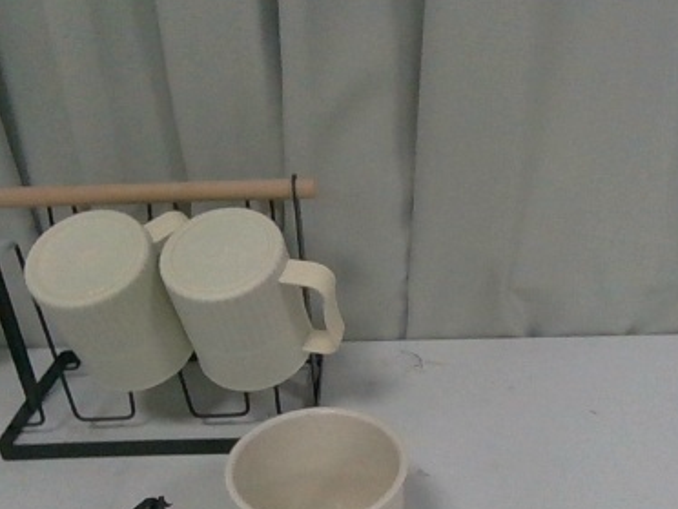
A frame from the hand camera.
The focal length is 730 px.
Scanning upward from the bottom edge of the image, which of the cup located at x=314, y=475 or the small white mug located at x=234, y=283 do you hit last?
the small white mug

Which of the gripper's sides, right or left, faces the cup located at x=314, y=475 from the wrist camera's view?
left

